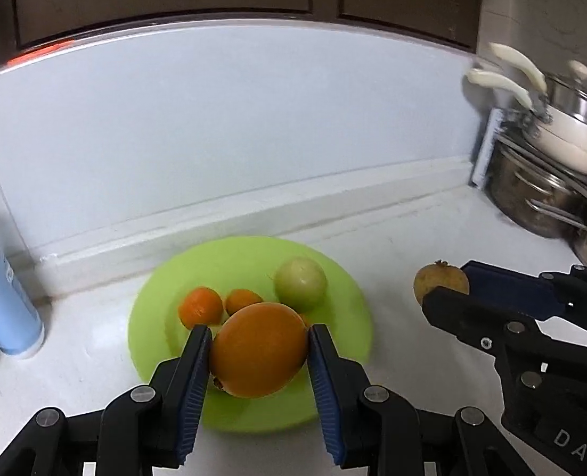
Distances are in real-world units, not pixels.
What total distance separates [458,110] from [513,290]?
45.5 centimetres

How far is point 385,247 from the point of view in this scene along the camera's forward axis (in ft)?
1.323

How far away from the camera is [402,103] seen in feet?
1.320

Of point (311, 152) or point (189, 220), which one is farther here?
point (311, 152)

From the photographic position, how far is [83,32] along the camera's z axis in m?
0.226

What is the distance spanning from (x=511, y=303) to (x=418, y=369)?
0.165 metres

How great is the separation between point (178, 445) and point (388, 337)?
0.865 feet

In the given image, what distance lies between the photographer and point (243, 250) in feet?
1.156

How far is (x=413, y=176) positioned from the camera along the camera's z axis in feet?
1.574

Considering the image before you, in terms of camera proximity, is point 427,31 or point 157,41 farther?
point 427,31

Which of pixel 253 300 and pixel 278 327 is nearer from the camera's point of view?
pixel 278 327

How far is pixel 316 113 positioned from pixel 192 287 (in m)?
0.231

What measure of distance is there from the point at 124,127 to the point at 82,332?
201 millimetres

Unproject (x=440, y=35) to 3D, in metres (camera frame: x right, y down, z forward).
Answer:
(0.262, -0.347, 0.443)

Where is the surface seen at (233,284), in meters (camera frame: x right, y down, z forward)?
(-0.060, 0.047, 0.323)

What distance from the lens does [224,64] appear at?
0.877ft

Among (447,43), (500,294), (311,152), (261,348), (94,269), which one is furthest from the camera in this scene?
(447,43)

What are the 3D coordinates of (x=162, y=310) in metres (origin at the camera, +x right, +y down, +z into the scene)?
(-0.120, 0.067, 0.277)

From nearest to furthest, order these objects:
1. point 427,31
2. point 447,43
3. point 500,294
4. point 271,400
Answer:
point 500,294
point 271,400
point 427,31
point 447,43

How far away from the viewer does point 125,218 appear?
0.305 m

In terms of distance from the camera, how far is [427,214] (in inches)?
18.73

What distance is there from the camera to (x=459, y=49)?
1.575 ft

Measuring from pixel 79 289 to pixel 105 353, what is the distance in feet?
0.315
